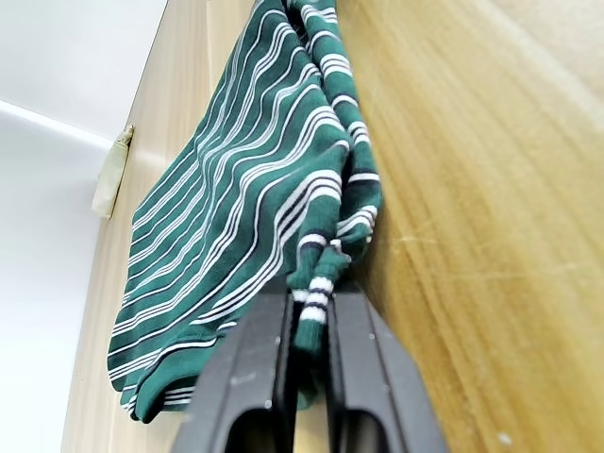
Looking through the camera, the T-shirt at <236, 207> is about 13.1 centimetres away.
Weighing point <290, 29> against point <415, 50> for camera distance, the nearer is point <415, 50>.
The distance from the camera to point <487, 156> is 7.9 centimetres.
The depth of point <124, 320> exceeds that of point <495, 50> by 14.7 centimetres.
From where the picture was taken, point <248, 115> is about 15.5 centimetres away.
